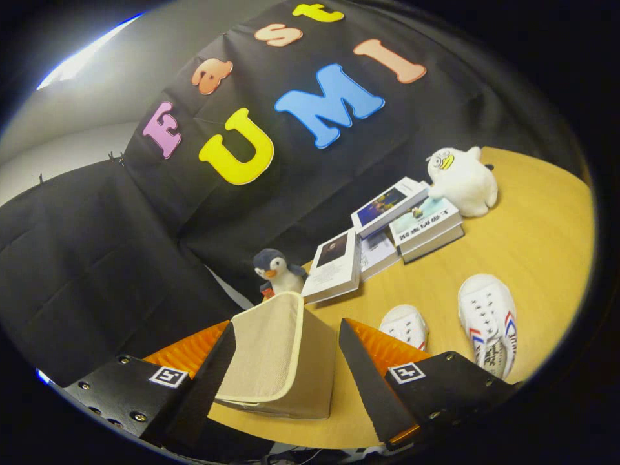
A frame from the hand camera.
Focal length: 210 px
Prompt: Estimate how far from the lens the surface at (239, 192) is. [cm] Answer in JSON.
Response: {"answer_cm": 91.8}

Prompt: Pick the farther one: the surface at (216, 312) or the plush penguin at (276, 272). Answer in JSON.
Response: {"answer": "surface at (216, 312)"}

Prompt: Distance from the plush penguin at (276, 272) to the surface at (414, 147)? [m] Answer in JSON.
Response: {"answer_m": 0.735}

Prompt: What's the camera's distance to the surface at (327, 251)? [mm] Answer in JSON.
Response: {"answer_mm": 695}

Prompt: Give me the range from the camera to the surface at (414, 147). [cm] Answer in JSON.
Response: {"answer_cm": 69.1}

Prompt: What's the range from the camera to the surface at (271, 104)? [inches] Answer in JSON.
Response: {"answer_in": 27.9}

